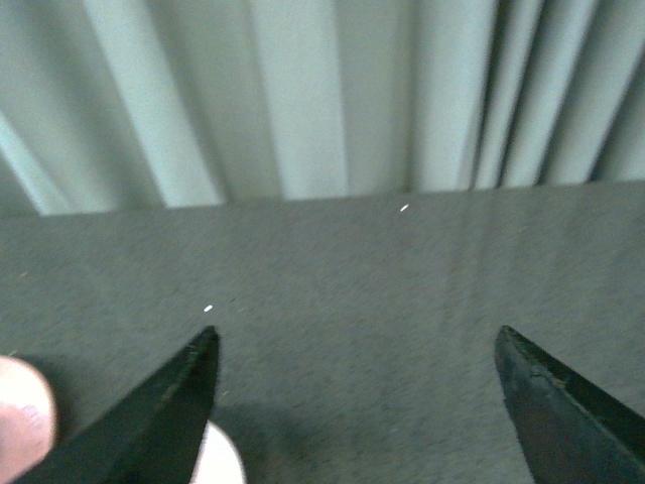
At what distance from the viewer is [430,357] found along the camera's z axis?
1.195 feet

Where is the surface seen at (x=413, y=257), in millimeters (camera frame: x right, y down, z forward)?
(110, 13, 489)

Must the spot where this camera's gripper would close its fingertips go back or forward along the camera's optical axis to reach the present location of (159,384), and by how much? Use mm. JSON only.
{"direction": "back", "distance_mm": 25}

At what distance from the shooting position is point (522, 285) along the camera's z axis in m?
0.443

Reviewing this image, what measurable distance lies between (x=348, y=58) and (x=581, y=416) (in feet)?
1.590

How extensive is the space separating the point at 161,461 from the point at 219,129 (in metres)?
0.531

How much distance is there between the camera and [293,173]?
1.887 feet

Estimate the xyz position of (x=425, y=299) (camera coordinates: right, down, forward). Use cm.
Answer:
(11.0, 5.6, 42.7)

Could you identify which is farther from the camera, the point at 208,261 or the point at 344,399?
the point at 208,261

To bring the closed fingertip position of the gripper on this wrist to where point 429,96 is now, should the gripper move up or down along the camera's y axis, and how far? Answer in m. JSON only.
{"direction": "up", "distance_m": 0.211}

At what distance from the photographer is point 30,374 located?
0.345 metres

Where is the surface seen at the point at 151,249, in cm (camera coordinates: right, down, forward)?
(-22.0, 0.3, 51.5)

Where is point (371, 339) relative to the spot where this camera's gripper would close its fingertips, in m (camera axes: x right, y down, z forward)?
(0.039, 0.066, 0.283)

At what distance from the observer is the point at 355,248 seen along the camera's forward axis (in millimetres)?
507

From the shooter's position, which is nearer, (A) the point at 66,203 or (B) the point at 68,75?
(B) the point at 68,75

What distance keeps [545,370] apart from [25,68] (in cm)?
61.5

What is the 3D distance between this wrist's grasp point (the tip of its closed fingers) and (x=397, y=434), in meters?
0.245

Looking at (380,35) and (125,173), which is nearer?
(380,35)

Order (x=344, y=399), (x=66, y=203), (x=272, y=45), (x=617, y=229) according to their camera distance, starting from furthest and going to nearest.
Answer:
(x=66, y=203) → (x=617, y=229) → (x=272, y=45) → (x=344, y=399)

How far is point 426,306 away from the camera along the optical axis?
16.53 inches

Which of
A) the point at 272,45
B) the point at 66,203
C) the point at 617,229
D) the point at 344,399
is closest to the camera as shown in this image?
the point at 344,399

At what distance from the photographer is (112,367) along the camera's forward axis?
1.186 ft

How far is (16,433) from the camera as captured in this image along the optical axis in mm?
304

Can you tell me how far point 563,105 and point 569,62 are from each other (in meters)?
0.060

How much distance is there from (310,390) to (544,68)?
0.464m

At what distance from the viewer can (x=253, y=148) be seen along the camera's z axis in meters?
0.565

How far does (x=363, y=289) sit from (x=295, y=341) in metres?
0.102
